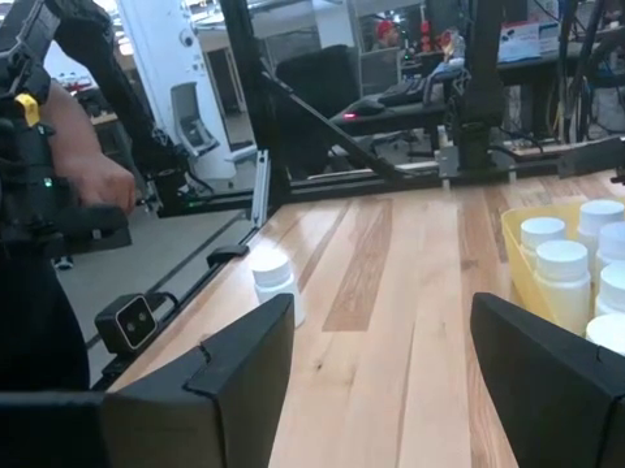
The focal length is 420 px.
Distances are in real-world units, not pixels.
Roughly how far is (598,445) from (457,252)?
0.453 metres

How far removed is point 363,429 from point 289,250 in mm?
344

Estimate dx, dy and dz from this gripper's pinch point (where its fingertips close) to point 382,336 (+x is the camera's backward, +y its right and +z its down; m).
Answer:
(-0.271, 0.044, 0.073)

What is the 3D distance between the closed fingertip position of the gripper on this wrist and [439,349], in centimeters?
26.5

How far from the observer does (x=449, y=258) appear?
483 millimetres

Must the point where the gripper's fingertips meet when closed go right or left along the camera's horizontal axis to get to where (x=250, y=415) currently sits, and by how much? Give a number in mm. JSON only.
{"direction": "left", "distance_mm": 29}

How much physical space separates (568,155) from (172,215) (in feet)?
2.567

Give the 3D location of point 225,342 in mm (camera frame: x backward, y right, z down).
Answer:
(-77, -15, 19)

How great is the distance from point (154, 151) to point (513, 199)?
647mm

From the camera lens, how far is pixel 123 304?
1.423ft

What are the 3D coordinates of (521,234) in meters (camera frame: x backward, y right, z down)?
(-0.356, 0.183, 0.001)

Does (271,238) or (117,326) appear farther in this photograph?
(271,238)

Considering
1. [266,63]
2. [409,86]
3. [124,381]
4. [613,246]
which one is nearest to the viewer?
[613,246]

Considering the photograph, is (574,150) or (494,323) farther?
(574,150)

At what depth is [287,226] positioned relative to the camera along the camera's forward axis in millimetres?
704

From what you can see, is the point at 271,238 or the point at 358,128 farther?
the point at 358,128

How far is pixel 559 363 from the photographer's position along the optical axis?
0.218 ft

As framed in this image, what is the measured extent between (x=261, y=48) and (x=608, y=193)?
0.589 meters

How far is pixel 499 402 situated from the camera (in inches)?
3.45

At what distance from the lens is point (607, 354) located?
2.67 inches

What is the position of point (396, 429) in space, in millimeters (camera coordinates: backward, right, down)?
(-283, 57, 133)

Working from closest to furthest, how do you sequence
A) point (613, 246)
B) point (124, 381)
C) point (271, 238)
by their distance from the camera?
point (613, 246)
point (124, 381)
point (271, 238)

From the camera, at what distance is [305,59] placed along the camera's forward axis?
1.858 metres

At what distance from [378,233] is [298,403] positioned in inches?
12.54

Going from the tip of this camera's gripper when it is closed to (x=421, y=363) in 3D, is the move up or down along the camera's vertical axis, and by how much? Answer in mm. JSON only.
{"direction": "down", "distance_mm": 85}

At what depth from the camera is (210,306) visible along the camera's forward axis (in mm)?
507

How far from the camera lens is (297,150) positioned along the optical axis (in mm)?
805
